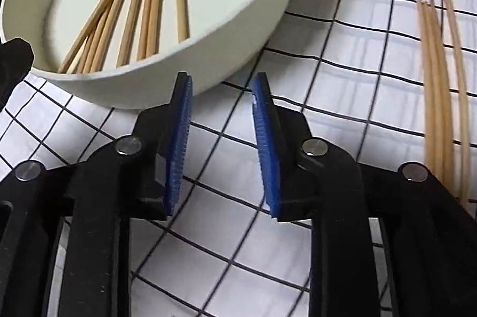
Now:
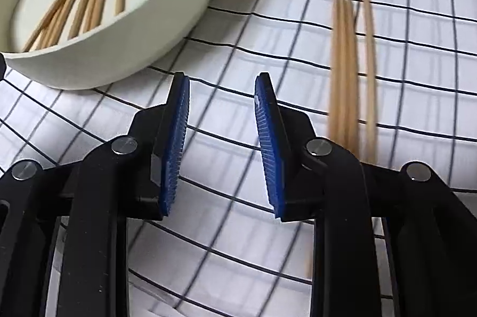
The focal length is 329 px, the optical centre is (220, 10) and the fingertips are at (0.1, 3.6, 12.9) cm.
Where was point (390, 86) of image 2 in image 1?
out of view
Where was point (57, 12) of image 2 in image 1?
[104, 15]
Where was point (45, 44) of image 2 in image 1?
[92, 53]
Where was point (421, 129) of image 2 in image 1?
out of view
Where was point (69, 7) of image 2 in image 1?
[117, 9]
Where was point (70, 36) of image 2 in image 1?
[123, 45]
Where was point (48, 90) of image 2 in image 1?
[96, 107]
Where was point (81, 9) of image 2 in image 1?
[133, 11]
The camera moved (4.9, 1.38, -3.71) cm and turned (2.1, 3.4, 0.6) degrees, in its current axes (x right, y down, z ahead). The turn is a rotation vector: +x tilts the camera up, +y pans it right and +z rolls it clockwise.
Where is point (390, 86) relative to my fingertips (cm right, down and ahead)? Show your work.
In image 1: out of view, so can't triangulate
Depth by eye ≈ 22.1 cm
Right of the camera ≈ 12.9 cm
Down from the camera ≈ 5.8 cm
Offset = (right, down, depth) − fingertips = (12.9, 5.8, 22.1) − (0.1, 3.6, 12.9) = (12.8, 2.2, 9.2) cm
Is that point where the fingertips would close? no
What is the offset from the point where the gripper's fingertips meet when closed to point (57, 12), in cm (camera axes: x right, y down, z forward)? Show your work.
In image 1: (104, 15)
Lens distortion: too large to triangulate
Depth by eye ≈ 31.9 cm
Right of the camera ≈ -17.4 cm
Down from the camera ≈ 0.2 cm
Offset = (right, down, depth) − fingertips = (-17.4, 0.2, 31.9) − (0.1, 3.6, 12.9) = (-17.5, -3.4, 19.0) cm
Is that point where the fingertips would close? no
